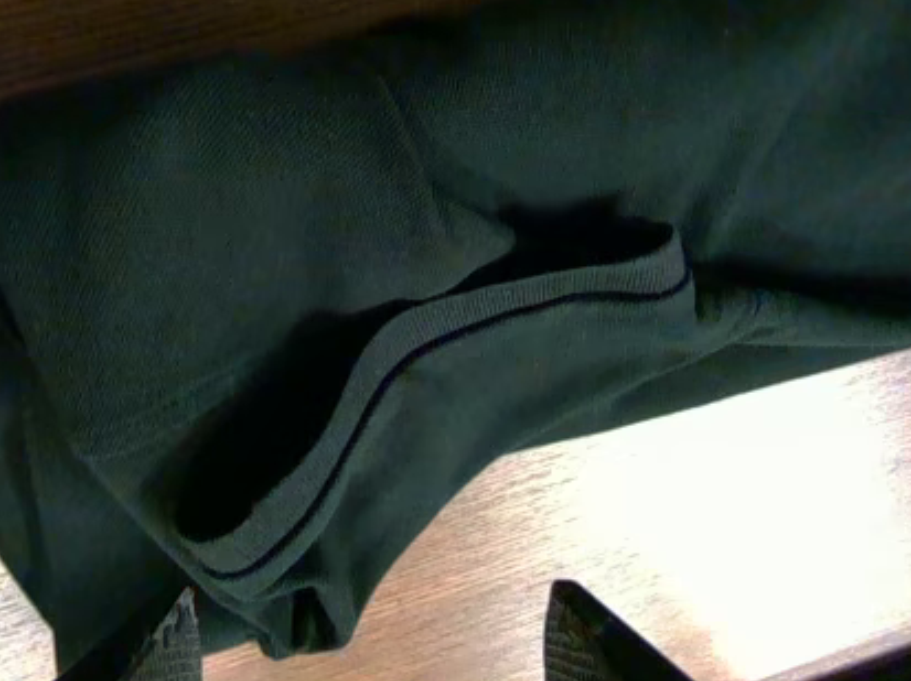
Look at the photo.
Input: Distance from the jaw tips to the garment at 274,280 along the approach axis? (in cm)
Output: 7.5 centimeters
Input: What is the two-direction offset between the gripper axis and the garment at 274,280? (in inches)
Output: 0.8 inches left / 0.8 inches up
